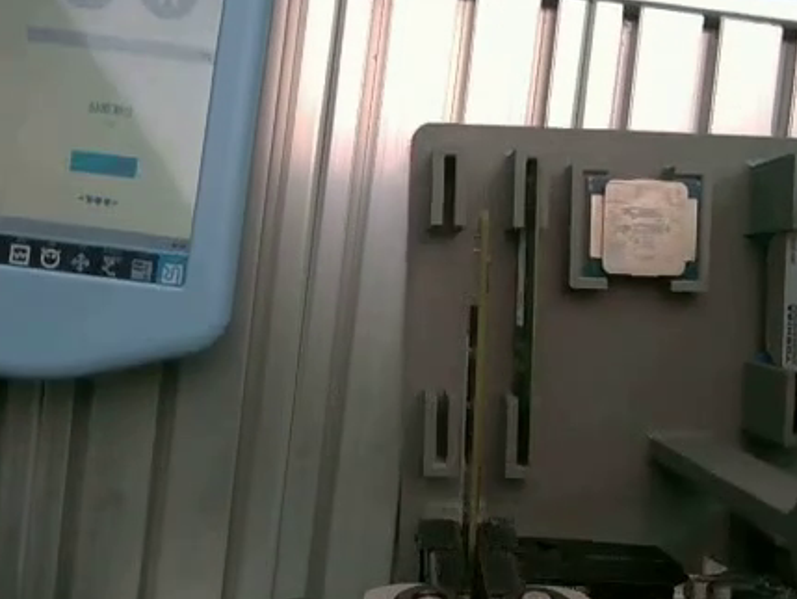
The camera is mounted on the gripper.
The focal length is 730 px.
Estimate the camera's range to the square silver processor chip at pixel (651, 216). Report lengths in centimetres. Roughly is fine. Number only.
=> 33
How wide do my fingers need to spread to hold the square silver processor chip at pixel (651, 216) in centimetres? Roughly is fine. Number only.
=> 4
